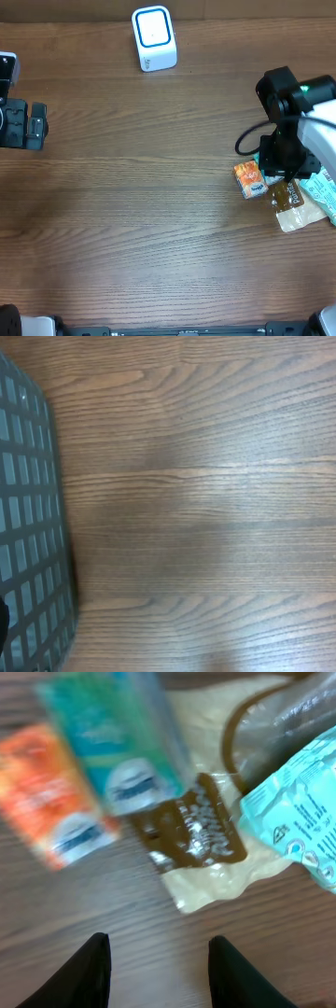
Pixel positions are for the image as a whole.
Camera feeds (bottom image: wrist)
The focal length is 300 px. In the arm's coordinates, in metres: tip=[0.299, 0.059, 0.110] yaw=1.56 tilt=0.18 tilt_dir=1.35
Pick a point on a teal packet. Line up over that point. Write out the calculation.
Teal packet: pixel (119, 736)
Where the gripper would land: (134, 820)
Gap right in the picture ≈ -0.007 m
Gap up in the picture ≈ 0.053 m
Picture right, in the arm's axes = (cos(yaw), sin(yaw)) = (cos(1.56), sin(1.56)) = (0.011, 1.000)
Picture up, in the arm's axes = (-sin(yaw), cos(yaw)) = (-1.000, 0.011)
Move = gap right × picture right + gap up × picture up = -0.007 × (0.011, 1.000) + 0.053 × (-1.000, 0.011) = (-0.053, -0.006) m
Target = tip + move = (0.299, 0.059) + (-0.053, -0.006) = (0.246, 0.053) m
Length of the move = √((-0.053)² + (-0.006)²) = 0.053 m
Lined up before the move (within 0.02 m)? 0.053 ≥ 0.02, so no
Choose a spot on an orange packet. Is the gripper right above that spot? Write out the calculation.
Orange packet: pixel (44, 794)
Where the gripper would land: (134, 820)
Gap right in the picture ≈ -0.046 m
Gap up in the picture ≈ 0.025 m
Picture right, in the arm's axes = (cos(yaw), sin(yaw)) = (cos(1.56), sin(1.56)) = (0.011, 1.000)
Picture up, in the arm's axes = (-sin(yaw), cos(yaw)) = (-1.000, 0.011)
Move = gap right × picture right + gap up × picture up = -0.046 × (0.011, 1.000) + 0.025 × (-1.000, 0.011) = (-0.026, -0.046) m
Target = tip + move = (0.299, 0.059) + (-0.026, -0.046) = (0.273, 0.013) m
Length of the move = √((-0.026)² + (-0.046)²) = 0.053 m
Lined up (within 0.02 m)? 0.053 ≥ 0.02, so no
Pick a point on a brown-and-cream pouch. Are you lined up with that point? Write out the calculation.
Brown-and-cream pouch: pixel (192, 840)
Where the gripper would land: (134, 820)
Gap right in the picture ≈ 0.036 m
Gap up in the picture ≈ -0.013 m
Picture right, in the arm's axes = (cos(yaw), sin(yaw)) = (cos(1.56), sin(1.56)) = (0.011, 1.000)
Picture up, in the arm's axes = (-sin(yaw), cos(yaw)) = (-1.000, 0.011)
Move = gap right × picture right + gap up × picture up = 0.036 × (0.011, 1.000) + (-0.013) × (-1.000, 0.011) = (0.013, 0.036) m
Target = tip + move = (0.299, 0.059) + (0.013, 0.036) = (0.312, 0.095) m
Length of the move = √(0.013² + 0.036²) = 0.038 m
Lined up (within 0.02 m)? 0.038 ≥ 0.02, so no
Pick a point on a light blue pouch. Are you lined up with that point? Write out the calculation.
Light blue pouch: pixel (333, 812)
Where the gripper would land: (134, 820)
Gap right in the picture ≈ 0.105 m
Gap up in the picture ≈ 0.014 m
Picture right, in the arm's axes = (cos(yaw), sin(yaw)) = (cos(1.56), sin(1.56)) = (0.011, 1.000)
Picture up, in the arm's axes = (-sin(yaw), cos(yaw)) = (-1.000, 0.011)
Move = gap right × picture right + gap up × picture up = 0.105 × (0.011, 1.000) + 0.014 × (-1.000, 0.011) = (-0.013, 0.105) m
Target = tip + move = (0.299, 0.059) + (-0.013, 0.105) = (0.286, 0.164) m
Length of the move = √((-0.013)² + 0.105²) = 0.106 m
Lined up (within 0.02 m)? 0.106 ≥ 0.02, so no
